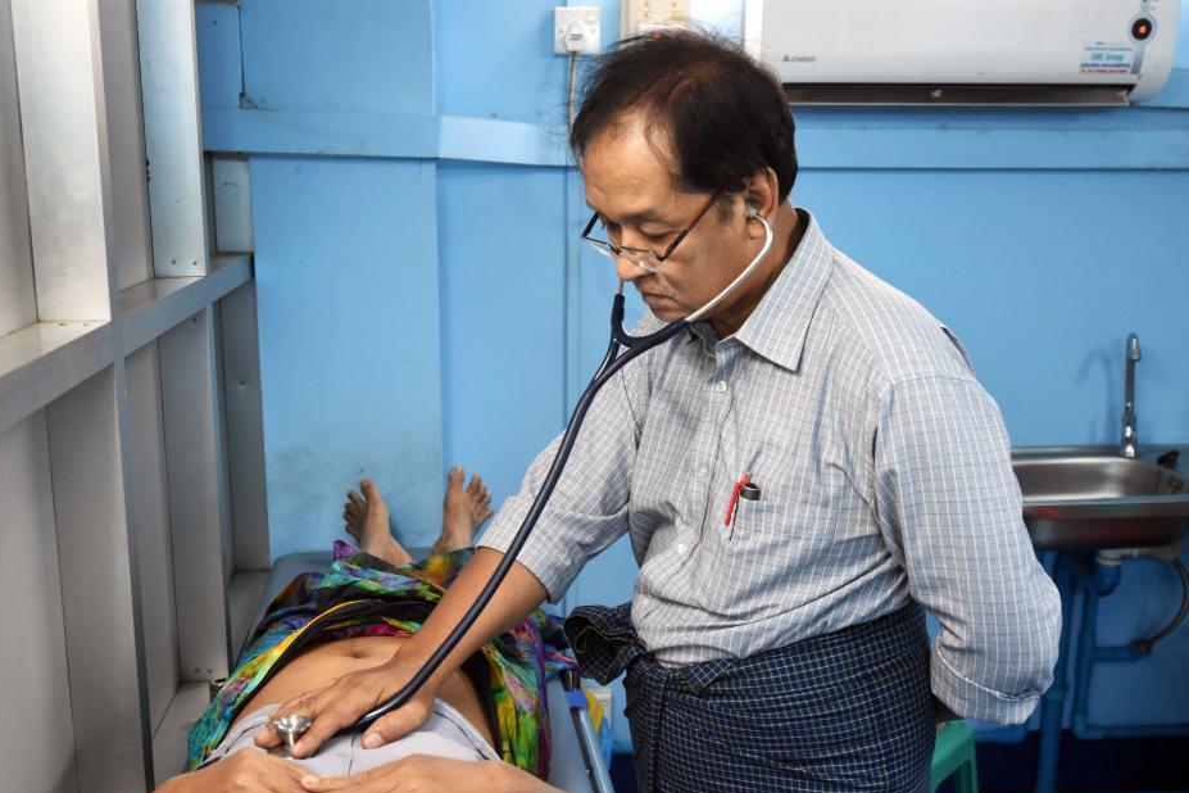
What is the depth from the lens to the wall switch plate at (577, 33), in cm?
221.9
